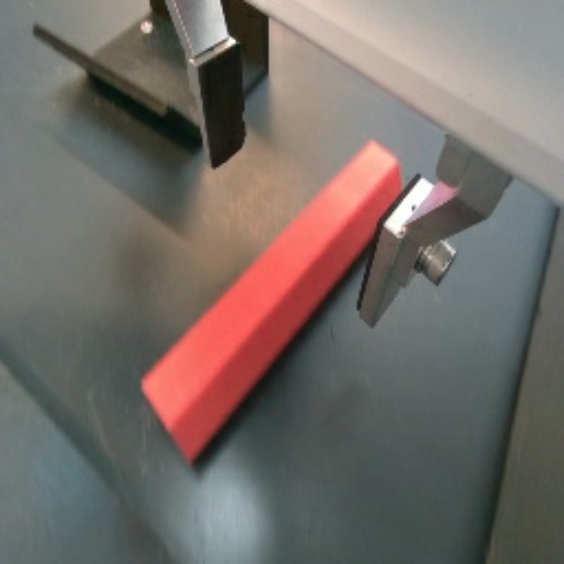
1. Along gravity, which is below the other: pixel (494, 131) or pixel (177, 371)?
Pixel (177, 371) is lower.
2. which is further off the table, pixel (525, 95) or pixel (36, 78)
It's pixel (525, 95).
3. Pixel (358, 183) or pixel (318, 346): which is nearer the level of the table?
Pixel (318, 346) is lower.
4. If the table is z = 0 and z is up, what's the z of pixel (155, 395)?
It's 2.9 centimeters up.
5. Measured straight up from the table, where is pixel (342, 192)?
Its height is 2.9 centimeters.
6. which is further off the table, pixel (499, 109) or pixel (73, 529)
Pixel (499, 109) is higher.
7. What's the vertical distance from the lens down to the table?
The camera is at 15.2 centimeters.
